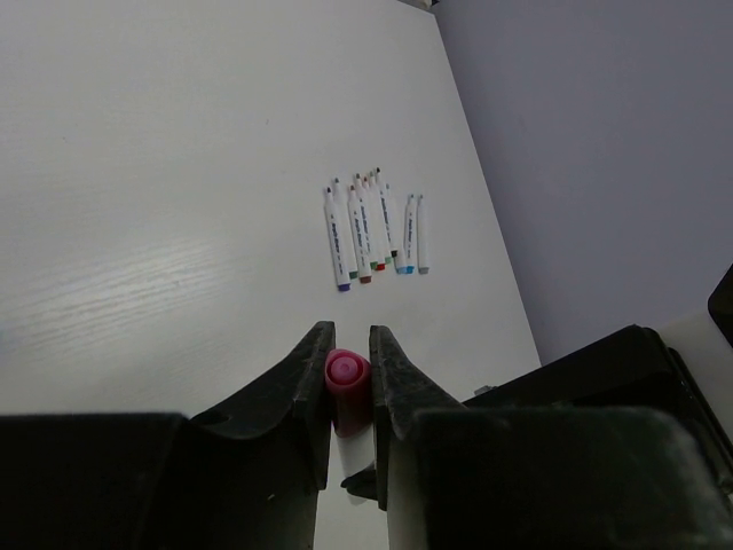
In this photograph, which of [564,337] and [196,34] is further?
[564,337]

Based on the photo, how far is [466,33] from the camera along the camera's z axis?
0.784 metres

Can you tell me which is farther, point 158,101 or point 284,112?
point 284,112

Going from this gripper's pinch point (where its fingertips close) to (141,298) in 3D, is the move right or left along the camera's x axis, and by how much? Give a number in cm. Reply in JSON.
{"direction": "left", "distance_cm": 15.5}

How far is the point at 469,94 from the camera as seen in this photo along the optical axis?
81.0 centimetres

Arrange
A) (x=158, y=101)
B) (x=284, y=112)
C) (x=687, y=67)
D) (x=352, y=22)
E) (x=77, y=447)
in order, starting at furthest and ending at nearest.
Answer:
(x=687, y=67) > (x=352, y=22) > (x=284, y=112) > (x=158, y=101) > (x=77, y=447)

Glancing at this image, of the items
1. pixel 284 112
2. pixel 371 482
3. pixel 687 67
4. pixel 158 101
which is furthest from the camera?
pixel 687 67

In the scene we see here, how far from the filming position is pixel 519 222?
81.6 cm

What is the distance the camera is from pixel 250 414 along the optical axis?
0.075 m

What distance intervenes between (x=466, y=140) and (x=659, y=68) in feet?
0.943

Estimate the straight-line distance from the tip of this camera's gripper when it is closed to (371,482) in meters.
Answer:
0.056

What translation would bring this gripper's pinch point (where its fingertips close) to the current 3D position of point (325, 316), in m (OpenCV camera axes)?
(-0.037, 0.019, 0.293)

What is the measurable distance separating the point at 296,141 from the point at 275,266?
0.454ft

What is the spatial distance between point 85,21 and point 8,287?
201 mm

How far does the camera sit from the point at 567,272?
0.790 metres

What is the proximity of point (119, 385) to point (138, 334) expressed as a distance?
0.036 meters

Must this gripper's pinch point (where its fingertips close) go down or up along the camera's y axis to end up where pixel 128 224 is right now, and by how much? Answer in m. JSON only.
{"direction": "up", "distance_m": 0.057}

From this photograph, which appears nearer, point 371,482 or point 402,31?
point 371,482

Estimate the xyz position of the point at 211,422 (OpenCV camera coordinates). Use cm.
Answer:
(-2.5, 2.2, 7.0)

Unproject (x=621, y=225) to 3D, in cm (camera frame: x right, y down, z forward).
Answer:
(40.7, -9.1, 72.0)

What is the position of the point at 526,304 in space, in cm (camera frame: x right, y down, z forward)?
(29.7, 4.3, 85.0)

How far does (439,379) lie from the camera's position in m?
0.565

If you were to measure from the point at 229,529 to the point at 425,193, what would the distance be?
601 millimetres

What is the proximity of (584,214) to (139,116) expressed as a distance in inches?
26.57

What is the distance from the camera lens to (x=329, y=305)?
44.8 centimetres

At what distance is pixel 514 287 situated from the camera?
0.789 meters

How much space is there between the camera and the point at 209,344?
0.346 meters
